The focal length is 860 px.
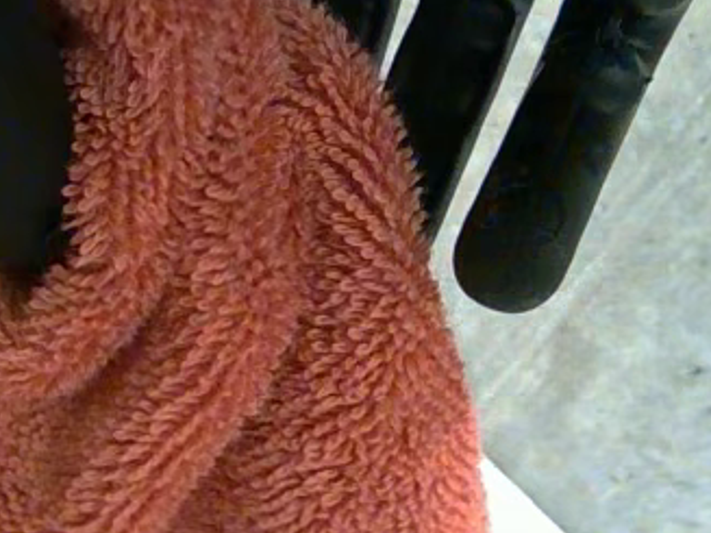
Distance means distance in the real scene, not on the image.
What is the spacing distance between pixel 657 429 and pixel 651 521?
6.5 centimetres

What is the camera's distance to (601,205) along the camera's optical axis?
0.640 metres

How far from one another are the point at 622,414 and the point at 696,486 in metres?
0.065

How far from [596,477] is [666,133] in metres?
0.247

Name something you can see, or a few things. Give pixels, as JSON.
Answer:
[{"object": "towel", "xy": [101, 531]}]

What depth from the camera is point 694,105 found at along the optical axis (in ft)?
1.998

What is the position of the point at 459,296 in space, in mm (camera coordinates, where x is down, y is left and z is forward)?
(24, -81, 697)

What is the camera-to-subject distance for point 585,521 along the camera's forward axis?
645 mm

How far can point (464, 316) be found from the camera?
27.38 inches

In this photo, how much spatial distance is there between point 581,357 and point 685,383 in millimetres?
71

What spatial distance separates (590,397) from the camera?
0.644 m

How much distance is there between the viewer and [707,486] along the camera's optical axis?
0.604m

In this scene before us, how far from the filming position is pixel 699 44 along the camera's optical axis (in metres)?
0.607

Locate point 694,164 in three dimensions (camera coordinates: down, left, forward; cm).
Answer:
(-6.9, -22.6, 60.9)

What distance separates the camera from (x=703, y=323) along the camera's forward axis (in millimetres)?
606
